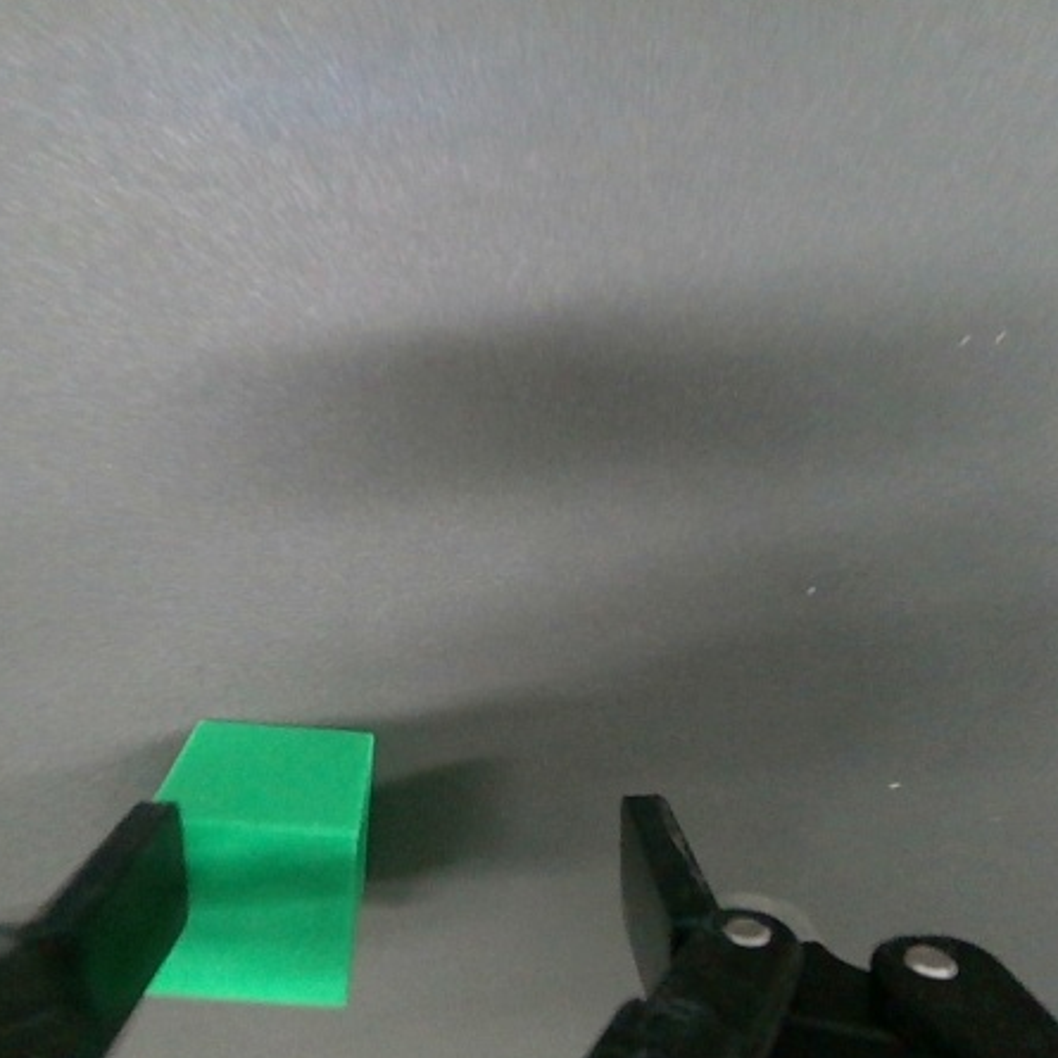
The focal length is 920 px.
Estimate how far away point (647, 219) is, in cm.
15.5
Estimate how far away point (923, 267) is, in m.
0.16
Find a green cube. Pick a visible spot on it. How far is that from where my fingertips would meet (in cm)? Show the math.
Where the fingertips would meet: at (406, 874), depth ≈ 16.4 cm
Green cube: at (274, 800), depth ≈ 15.4 cm
Forward = object depth − fingertip depth = 15.4 − 16.4 = -1.0 cm
Right of the fingertips ≈ -2.1 cm
Down from the fingertips ≈ -1.7 cm
Straight-line distance = √(forward² + right² + down²) = √((-1.0)² + (-2.1)² + (-1.7)²) = 2.9 cm
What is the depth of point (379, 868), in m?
0.18
